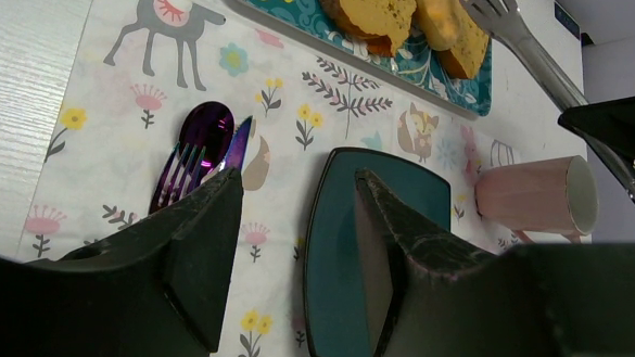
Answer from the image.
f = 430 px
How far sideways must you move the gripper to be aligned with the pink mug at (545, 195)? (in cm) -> right 24.7 cm
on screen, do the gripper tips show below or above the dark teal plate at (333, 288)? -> above
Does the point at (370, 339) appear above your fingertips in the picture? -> no
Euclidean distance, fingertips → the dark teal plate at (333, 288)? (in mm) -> 226 mm
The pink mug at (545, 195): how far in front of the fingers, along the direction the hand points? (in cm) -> 14.6 cm
